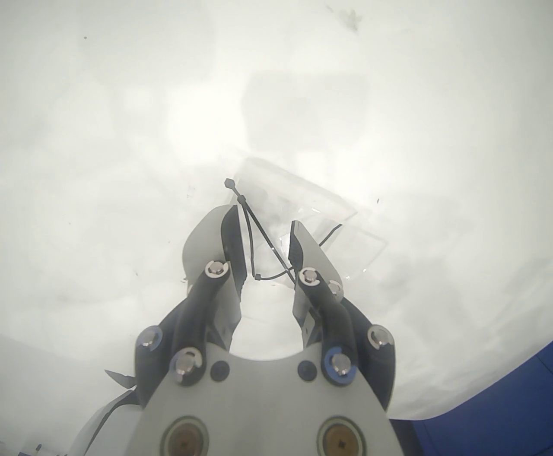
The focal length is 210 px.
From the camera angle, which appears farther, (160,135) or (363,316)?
(160,135)

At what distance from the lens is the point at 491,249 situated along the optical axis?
6.72 inches

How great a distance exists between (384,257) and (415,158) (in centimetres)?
8.2

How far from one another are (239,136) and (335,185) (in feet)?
0.24

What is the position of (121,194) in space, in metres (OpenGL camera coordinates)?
(-0.107, 0.025, -0.147)

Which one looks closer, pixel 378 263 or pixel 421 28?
pixel 421 28

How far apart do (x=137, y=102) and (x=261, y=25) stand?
0.08 m

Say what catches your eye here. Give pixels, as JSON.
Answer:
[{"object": "clear tray", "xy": [311, 190]}]

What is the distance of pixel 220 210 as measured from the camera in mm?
122

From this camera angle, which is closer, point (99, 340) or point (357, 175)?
point (357, 175)

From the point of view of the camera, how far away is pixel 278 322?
21.4cm

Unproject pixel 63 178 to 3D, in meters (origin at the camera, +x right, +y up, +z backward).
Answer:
(-0.149, 0.036, -0.141)

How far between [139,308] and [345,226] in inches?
8.33

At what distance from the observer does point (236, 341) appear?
0.23 meters

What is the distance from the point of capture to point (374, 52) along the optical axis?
10.7 cm

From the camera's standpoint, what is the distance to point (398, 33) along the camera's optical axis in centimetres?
10.2

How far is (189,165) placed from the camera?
5.43 inches

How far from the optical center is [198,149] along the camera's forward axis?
0.436ft
